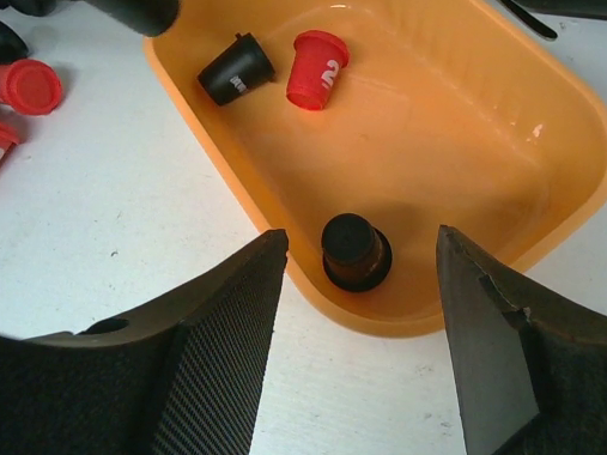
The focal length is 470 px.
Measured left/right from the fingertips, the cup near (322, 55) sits 1.8 centimetres left.
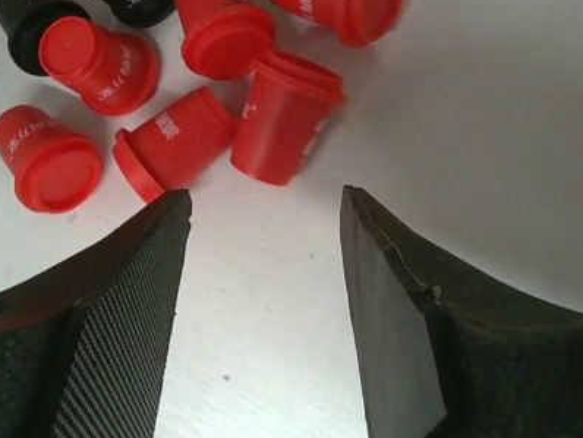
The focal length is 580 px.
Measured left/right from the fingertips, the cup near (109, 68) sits 5.3 centimetres left.
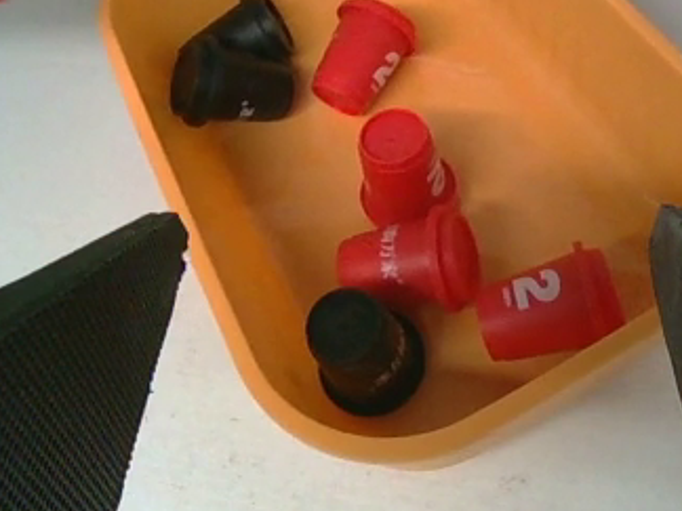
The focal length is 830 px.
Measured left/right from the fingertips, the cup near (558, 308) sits 5.0 centimetres right.
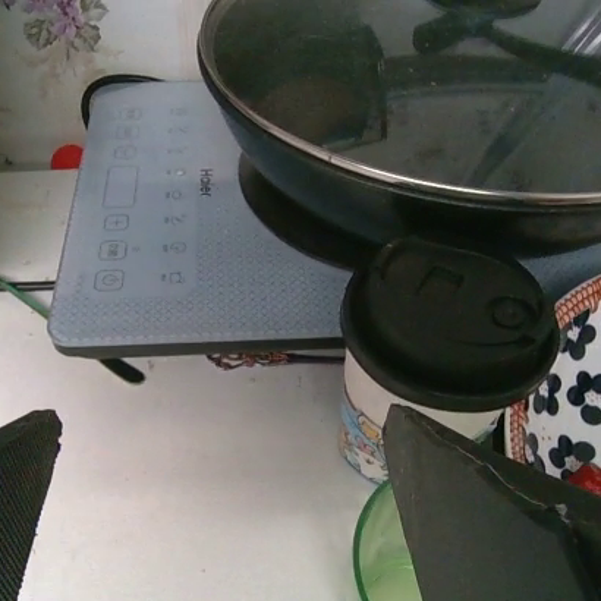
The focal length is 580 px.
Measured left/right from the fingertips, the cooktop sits 2.4 centimetres left.
